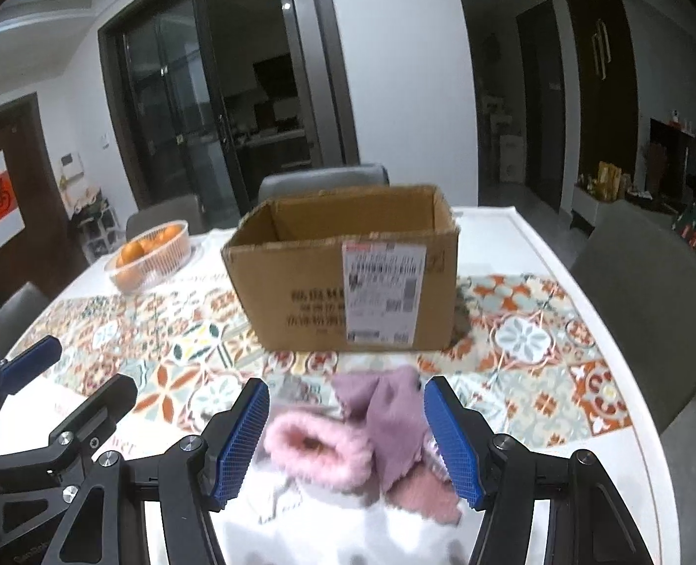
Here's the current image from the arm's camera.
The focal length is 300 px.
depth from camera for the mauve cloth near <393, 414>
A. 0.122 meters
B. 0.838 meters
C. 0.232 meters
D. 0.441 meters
C

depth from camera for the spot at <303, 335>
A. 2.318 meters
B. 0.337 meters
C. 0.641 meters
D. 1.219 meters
B

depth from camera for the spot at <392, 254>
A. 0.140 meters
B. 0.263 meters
B

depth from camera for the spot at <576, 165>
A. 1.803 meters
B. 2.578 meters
A

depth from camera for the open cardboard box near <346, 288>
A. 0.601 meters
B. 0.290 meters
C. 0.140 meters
B

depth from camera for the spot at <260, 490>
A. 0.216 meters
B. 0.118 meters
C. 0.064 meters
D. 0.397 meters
A

